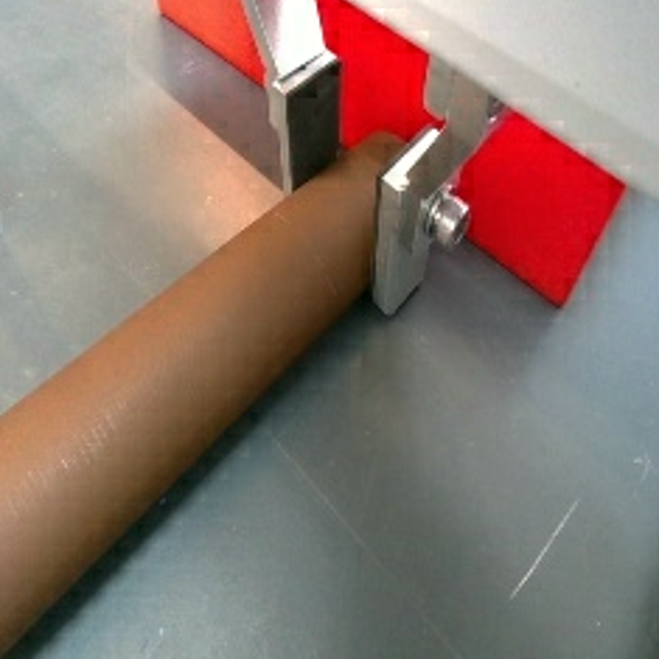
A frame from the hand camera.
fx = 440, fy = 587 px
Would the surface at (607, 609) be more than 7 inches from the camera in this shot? no
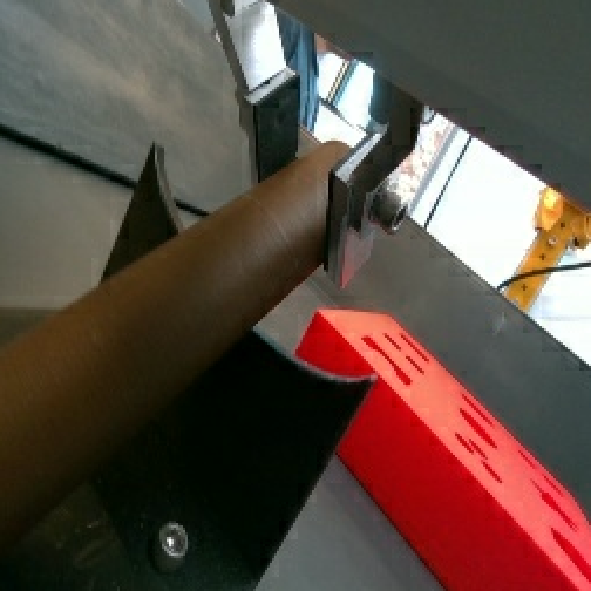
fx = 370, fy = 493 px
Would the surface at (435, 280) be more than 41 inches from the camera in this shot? no
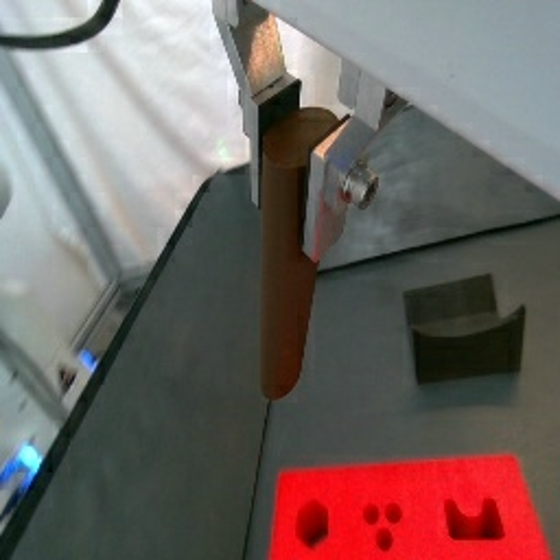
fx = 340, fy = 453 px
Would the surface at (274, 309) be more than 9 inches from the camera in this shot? no
